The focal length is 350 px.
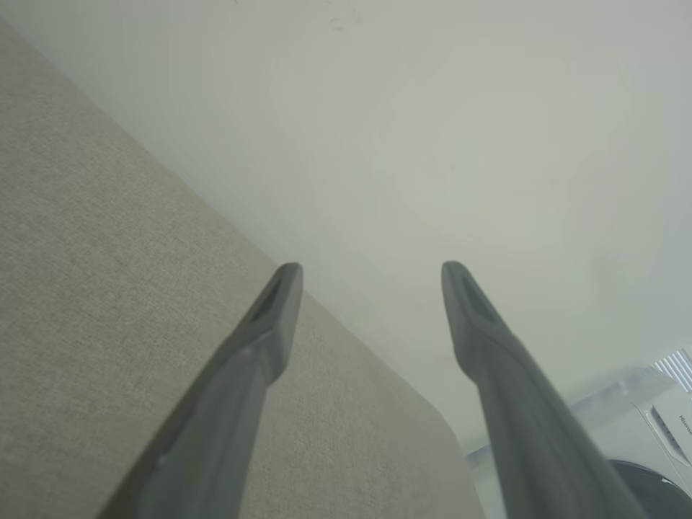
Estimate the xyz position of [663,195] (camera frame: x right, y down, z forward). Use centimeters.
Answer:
(72.0, -14.4, 71.0)

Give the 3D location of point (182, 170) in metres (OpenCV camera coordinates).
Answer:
(-0.265, -0.145, 0.594)

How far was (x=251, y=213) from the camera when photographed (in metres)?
0.646

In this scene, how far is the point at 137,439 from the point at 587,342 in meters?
1.105

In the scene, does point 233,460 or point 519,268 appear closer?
point 233,460

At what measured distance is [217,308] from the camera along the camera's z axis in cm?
32.7

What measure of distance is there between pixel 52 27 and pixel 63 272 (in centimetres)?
45.9

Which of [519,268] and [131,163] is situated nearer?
[131,163]

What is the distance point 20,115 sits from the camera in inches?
10.87

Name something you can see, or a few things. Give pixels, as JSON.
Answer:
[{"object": "white washing machine", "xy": [674, 446]}]

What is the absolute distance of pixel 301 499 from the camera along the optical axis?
278 mm

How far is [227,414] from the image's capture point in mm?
67

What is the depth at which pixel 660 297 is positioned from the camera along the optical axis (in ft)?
2.849

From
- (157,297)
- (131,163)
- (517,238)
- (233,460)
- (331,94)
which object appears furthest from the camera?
(517,238)

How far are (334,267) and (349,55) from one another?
0.384 metres

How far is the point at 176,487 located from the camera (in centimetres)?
5.6

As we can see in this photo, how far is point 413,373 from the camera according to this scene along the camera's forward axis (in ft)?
3.055

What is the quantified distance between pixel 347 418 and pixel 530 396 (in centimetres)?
36.4
